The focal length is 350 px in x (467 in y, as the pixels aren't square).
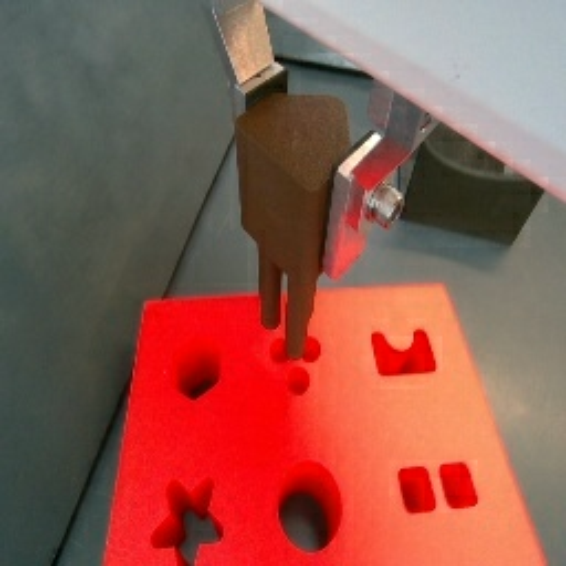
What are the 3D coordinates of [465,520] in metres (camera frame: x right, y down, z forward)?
(0.104, 0.098, 0.189)

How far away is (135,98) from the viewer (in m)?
0.327

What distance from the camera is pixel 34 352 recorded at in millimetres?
226

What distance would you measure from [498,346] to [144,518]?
0.976ft

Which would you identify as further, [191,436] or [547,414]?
[547,414]

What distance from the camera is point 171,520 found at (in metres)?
0.191

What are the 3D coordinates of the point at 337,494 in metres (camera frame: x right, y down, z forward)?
(0.035, 0.090, 0.199)

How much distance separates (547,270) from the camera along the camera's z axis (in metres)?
0.348

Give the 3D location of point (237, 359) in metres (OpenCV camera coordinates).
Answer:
(-0.026, 0.037, 0.233)

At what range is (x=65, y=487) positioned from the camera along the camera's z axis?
0.224 meters

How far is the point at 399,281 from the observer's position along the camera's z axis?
1.101 feet

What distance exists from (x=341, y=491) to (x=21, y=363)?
0.682 feet

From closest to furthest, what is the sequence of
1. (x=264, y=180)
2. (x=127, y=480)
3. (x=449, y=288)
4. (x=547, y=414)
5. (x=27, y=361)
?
(x=264, y=180), (x=127, y=480), (x=27, y=361), (x=547, y=414), (x=449, y=288)

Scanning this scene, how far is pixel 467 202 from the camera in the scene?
0.346 metres

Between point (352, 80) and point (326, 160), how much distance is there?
46.6cm

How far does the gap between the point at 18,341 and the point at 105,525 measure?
0.106 m

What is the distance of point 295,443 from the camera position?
0.208 m

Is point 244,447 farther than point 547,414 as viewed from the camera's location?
No

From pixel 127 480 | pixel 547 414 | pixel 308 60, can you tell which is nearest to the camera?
pixel 127 480

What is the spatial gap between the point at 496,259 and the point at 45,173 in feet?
1.350

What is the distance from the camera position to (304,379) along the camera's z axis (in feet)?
0.768

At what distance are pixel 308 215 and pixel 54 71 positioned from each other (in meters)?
0.270
